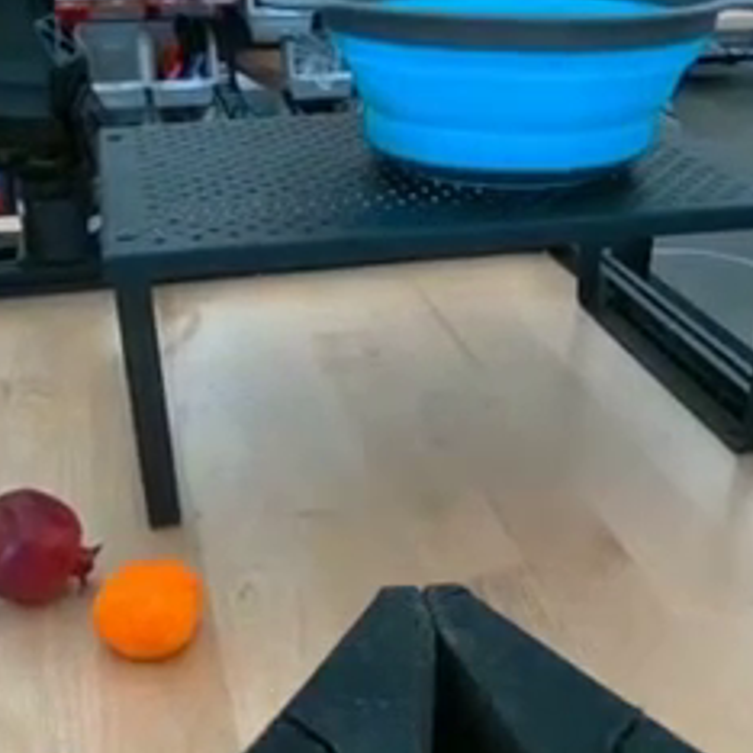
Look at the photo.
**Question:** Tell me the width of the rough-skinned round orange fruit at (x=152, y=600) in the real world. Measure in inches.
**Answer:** Approx. 1.6 in

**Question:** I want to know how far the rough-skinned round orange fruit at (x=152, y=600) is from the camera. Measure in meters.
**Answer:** Approx. 0.406 m

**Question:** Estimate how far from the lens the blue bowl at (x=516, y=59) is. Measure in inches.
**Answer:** Approx. 16.9 in

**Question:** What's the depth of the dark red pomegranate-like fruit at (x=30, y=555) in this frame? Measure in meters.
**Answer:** Approx. 0.425 m

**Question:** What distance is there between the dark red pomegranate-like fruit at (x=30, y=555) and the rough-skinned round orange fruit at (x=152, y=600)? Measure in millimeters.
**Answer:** Approx. 58 mm

